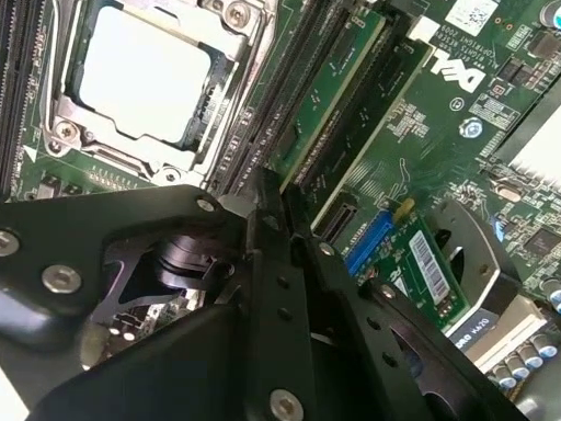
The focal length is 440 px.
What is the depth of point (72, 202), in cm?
9.3
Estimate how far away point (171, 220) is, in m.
0.106
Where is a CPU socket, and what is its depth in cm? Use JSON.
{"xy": [158, 55], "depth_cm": 15.7}
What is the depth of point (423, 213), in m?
0.168
